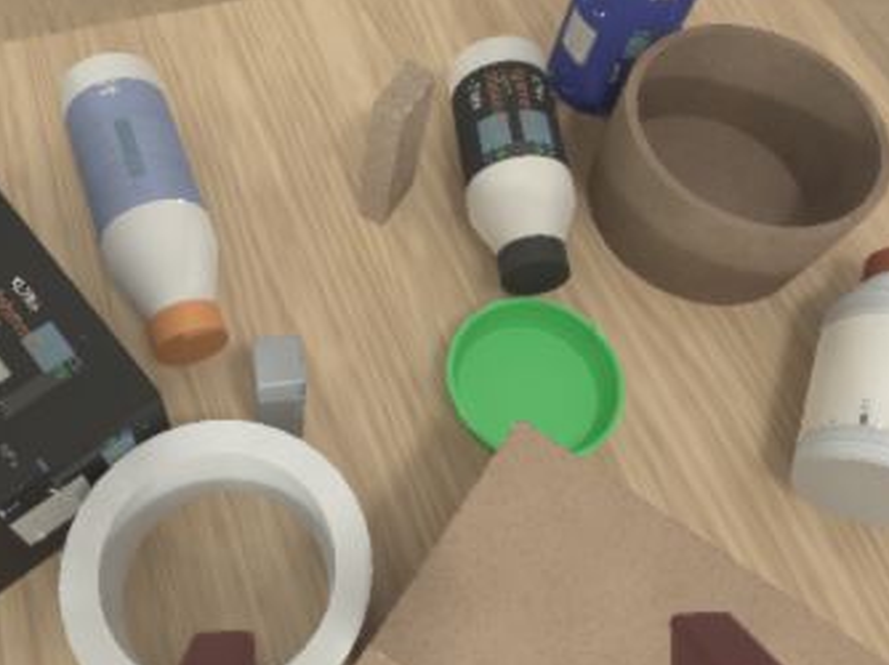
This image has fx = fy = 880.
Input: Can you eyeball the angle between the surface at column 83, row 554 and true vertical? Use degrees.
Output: 89
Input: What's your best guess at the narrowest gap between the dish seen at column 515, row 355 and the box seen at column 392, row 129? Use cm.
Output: 6.4
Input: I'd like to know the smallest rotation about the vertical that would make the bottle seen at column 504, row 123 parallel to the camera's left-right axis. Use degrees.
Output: 83
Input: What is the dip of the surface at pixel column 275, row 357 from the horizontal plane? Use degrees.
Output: 0
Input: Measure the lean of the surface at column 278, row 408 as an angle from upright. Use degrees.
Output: 0
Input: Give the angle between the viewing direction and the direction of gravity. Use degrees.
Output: 28
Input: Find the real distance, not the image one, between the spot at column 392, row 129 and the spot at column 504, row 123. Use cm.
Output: 6.3
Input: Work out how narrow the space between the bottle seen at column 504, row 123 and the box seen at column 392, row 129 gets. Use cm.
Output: 2.0
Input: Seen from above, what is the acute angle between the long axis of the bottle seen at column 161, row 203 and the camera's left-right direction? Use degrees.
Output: 67
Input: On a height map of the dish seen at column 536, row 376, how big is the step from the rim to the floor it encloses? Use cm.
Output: 1.4
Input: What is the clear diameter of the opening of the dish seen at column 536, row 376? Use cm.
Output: 6.9
